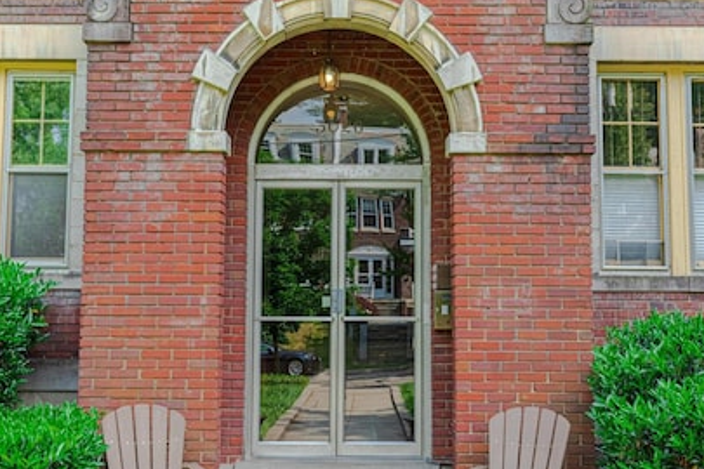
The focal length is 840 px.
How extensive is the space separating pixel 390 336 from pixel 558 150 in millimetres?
2254

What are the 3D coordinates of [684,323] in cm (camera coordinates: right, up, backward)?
(242, -65, -616)

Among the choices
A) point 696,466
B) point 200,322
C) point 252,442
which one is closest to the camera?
point 696,466

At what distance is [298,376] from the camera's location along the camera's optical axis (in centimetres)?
730

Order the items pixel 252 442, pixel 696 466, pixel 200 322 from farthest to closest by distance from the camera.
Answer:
pixel 252 442 → pixel 200 322 → pixel 696 466

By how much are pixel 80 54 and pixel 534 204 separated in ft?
13.5

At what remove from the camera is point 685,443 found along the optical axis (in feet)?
16.3

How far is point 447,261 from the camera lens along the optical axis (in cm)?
714

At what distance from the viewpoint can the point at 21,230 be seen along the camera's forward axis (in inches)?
295

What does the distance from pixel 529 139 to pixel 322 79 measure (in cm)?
191

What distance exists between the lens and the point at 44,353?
7.12 metres

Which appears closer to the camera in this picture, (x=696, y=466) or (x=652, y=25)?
(x=696, y=466)

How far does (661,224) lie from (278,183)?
3.44m

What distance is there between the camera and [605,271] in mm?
7450

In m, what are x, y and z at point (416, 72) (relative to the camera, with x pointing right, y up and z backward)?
(0.56, 1.42, -7.34)

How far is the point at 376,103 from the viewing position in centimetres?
753

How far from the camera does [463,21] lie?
20.8 feet

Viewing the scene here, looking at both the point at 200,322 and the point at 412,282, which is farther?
the point at 412,282

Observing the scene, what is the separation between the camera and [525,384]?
20.1 ft

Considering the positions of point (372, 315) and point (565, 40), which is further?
point (372, 315)

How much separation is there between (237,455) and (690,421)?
372 cm

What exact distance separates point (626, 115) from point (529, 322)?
8.38 feet

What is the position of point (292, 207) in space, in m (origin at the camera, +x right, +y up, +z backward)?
(-0.52, 0.24, -7.45)
